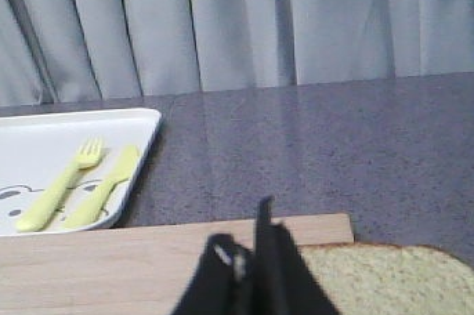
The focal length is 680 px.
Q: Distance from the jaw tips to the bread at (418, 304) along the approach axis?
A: About 6.7 in.
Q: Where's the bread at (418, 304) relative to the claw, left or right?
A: Right.
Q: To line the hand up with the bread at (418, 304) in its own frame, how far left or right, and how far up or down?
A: 3.2 in right, then 5.2 in down.
